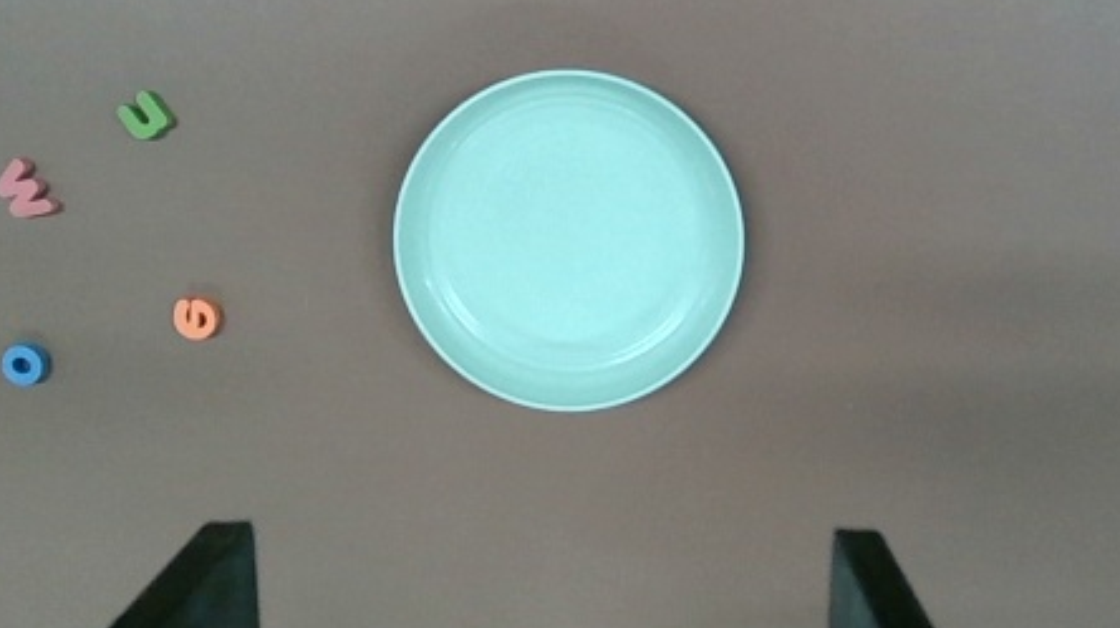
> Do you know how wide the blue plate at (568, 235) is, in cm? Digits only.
19.8
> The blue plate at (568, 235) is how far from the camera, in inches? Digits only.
22.6
